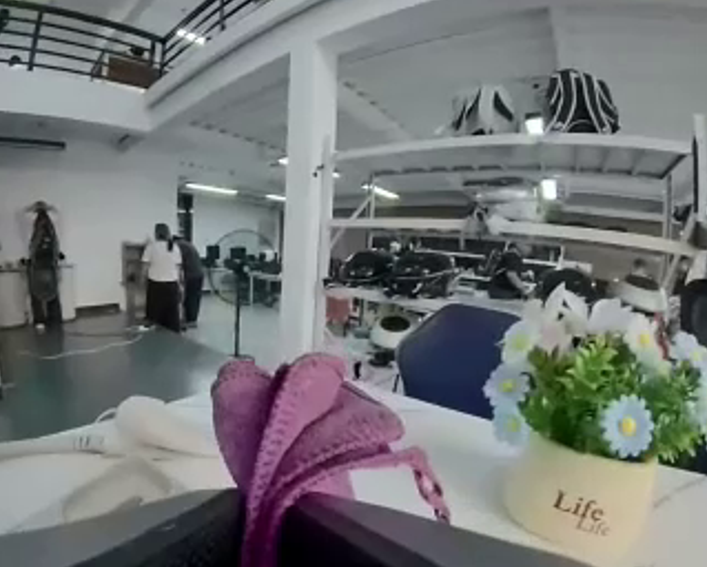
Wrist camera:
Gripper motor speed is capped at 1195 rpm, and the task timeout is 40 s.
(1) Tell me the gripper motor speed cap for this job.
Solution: The gripper motor speed is capped at 1195 rpm.
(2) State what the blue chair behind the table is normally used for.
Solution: It is normally used for sitting on.
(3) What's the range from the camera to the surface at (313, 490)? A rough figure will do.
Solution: ~0.1 m.
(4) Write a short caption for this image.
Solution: A purple cloth and a potted bunch of flowers on a white table in a busy workshop.
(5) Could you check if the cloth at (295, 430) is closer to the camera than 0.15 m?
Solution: Yes.
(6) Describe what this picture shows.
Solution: A pinkish-purple cloth is held up in front of a white table with a pot of artificial-looking flowers, in a large workshop with shelves, a blue chair, a standing fan and people in the background.
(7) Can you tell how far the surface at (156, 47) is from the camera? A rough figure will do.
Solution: ~3.4 m.
